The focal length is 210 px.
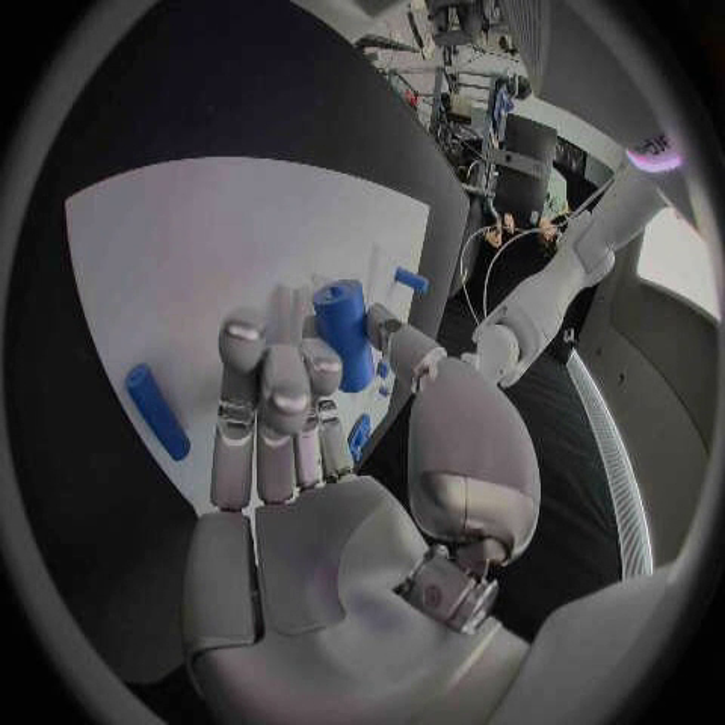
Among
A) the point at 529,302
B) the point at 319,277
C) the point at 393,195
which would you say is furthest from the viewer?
the point at 529,302

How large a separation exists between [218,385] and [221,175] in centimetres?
10.6

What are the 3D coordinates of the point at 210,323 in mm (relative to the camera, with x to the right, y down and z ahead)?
(-90, -18, 102)

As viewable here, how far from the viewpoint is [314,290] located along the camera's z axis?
0.163 metres

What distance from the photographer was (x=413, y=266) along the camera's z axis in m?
0.311

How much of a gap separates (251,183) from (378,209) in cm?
13.7

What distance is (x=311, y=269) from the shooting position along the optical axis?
0.152 m

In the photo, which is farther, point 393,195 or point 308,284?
point 393,195

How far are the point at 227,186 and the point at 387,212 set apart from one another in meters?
0.171

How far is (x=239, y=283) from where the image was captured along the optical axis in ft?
0.359

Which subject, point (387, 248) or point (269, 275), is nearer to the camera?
point (269, 275)

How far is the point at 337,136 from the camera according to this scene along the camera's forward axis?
0.392 feet

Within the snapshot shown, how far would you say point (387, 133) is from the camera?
0.155m

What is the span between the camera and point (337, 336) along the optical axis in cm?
14.0

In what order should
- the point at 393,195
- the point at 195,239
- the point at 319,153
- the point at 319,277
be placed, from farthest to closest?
the point at 393,195 → the point at 319,277 → the point at 319,153 → the point at 195,239

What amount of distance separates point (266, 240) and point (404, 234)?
0.199 m

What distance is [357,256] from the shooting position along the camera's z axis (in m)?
0.190

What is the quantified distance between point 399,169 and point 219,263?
0.687 ft

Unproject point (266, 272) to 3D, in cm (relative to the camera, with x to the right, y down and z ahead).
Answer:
(-6.2, -4.7, 12.3)

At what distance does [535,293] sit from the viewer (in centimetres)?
30.1

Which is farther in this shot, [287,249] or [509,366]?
[509,366]

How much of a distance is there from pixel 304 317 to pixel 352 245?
7.2 cm

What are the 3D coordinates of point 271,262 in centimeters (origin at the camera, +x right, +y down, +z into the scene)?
(-5.9, -5.3, 12.2)
